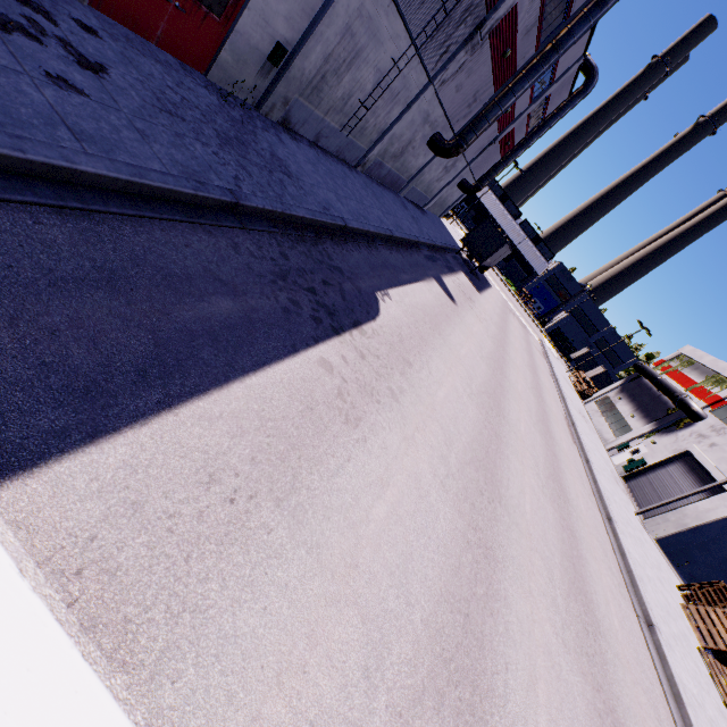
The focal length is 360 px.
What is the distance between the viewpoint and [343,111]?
1436cm

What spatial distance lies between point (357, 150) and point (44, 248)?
54.9 feet

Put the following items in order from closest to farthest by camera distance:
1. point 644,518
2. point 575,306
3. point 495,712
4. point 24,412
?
point 24,412 < point 495,712 < point 644,518 < point 575,306

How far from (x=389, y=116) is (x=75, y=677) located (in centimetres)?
1992

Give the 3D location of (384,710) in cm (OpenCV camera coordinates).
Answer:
(20, 338, 354)

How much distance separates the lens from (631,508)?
21.2 metres

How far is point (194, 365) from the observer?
167 inches

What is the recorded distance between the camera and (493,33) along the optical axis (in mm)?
16531

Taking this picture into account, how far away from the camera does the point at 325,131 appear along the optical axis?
48.1 ft

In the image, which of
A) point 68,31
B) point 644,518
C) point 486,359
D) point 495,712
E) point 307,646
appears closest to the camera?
point 307,646

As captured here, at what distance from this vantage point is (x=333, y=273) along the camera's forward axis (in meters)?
9.00

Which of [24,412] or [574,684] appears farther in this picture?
[574,684]

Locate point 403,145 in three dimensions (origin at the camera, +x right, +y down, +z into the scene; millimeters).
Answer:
(2245, -12109, 20234)

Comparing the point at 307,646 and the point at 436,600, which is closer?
the point at 307,646

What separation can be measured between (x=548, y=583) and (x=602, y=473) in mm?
16359

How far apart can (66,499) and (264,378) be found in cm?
257

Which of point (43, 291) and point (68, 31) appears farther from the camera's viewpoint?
point (68, 31)

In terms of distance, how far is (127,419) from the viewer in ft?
10.9

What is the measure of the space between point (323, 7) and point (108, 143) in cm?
867

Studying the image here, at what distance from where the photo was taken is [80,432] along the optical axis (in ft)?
9.80

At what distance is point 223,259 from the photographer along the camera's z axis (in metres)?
5.88

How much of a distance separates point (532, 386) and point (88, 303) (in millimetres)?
22378

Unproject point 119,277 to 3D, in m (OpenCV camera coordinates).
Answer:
(-2.80, -0.98, 4.17)
